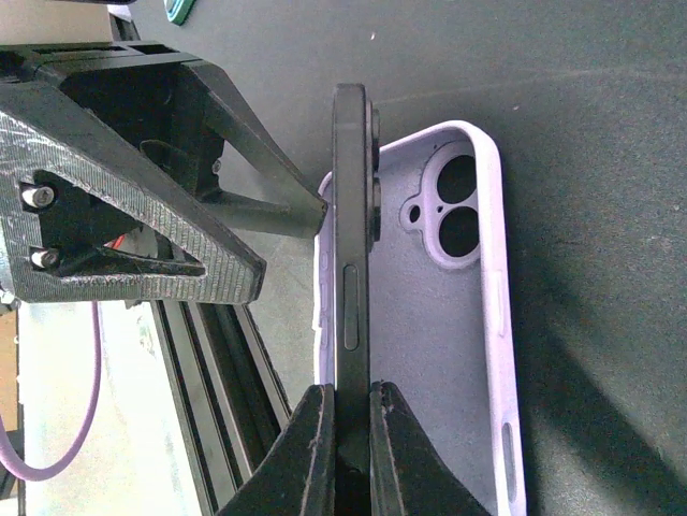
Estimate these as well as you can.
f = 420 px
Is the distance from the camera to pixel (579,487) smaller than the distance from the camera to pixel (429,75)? yes
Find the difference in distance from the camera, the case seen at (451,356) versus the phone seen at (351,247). 44 millimeters
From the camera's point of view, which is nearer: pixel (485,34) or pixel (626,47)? pixel (626,47)
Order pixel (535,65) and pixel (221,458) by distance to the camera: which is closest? pixel (535,65)
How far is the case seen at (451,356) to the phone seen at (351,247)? 65 millimeters
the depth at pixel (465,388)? 130 millimeters
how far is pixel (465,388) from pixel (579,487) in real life 37 millimeters
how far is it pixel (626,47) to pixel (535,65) 23 millimeters
